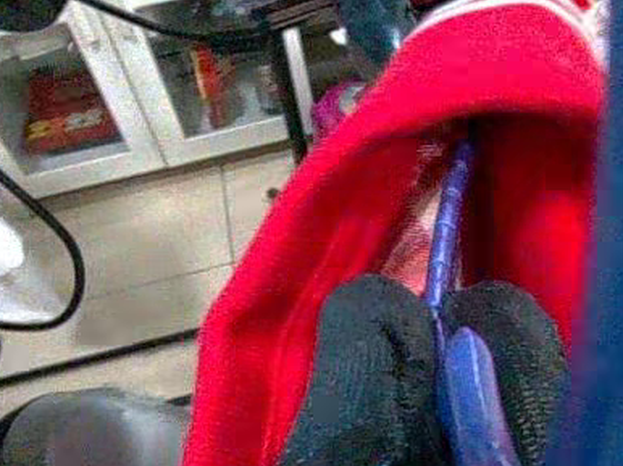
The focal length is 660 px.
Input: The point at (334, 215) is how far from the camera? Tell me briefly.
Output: Depth: 0.108m.
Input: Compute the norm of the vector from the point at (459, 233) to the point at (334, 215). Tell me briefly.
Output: Best guess: 0.021m.
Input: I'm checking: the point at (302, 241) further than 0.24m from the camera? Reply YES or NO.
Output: NO.
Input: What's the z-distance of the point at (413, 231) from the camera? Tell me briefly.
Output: It's roughly 0.113m from the lens.
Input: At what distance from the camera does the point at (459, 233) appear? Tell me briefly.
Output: 0.109m.
